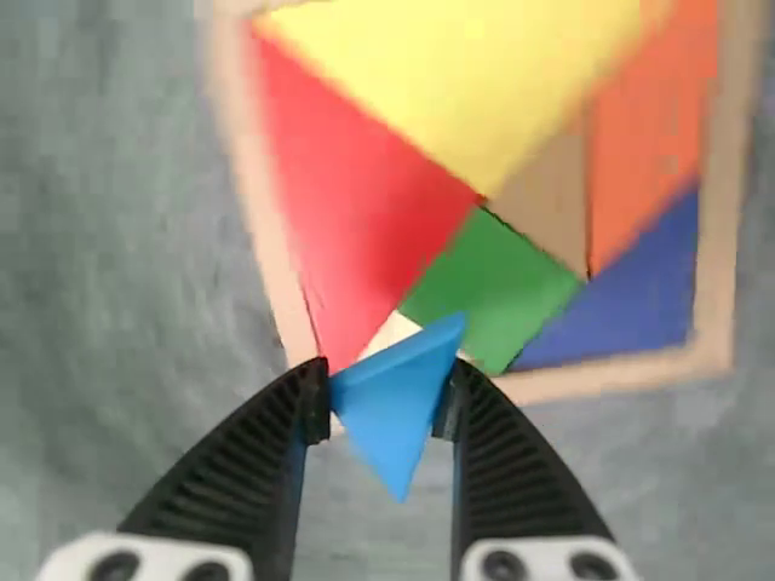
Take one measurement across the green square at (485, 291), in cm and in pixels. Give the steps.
True span ~ 3.8 cm
Opposite edges: (439, 255), (539, 333)
Apparent span = sqrt((539 - 439)**2 + (333 - 255)**2) = 127 px
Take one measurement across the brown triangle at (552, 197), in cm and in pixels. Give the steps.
True span ~ 2.3 cm
Opposite edges: (497, 197), (585, 197)
Apparent span = 585 - 497 = 88 px
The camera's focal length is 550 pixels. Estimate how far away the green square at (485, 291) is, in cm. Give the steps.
Distance = focal length * true span / apparent span = 550 * 3.8 / 127 = 16.5 cm
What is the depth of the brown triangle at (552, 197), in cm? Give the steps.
Distance = focal length * true span / apparent span = 550 * 2.3 / 88 = 14.4 cm
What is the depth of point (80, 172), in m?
0.15
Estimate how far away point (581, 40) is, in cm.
13.1
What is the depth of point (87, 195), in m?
0.16
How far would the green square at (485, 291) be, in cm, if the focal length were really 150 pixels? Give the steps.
Distance = focal length * true span / apparent span = 150 * 3.8 / 127 = 4.5 cm
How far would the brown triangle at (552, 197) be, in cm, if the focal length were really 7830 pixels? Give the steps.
Distance = focal length * true span / apparent span = 7830 * 2.3 / 88 = 204.6 cm
